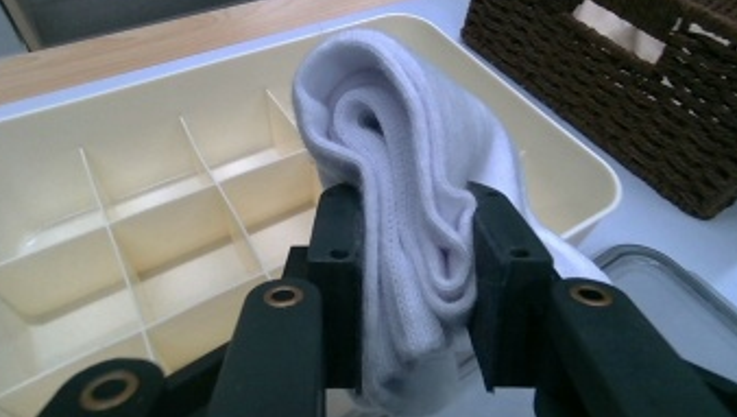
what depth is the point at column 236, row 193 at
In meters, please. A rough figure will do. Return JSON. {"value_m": 0.26}
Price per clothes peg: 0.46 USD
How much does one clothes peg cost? 0.46 USD
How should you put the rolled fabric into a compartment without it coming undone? Keep a gentle, steady grip on the roll and release it only once it is resting inside the compartment.
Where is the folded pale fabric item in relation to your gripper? It is held between the two jaws of your gripper.
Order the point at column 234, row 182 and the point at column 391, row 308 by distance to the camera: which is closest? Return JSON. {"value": "point at column 391, row 308"}
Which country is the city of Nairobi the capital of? Nairobi is the capital of Kenya.
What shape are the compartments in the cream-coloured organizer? Roughly rectangular
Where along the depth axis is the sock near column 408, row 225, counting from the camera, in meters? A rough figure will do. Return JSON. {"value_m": 0.09}
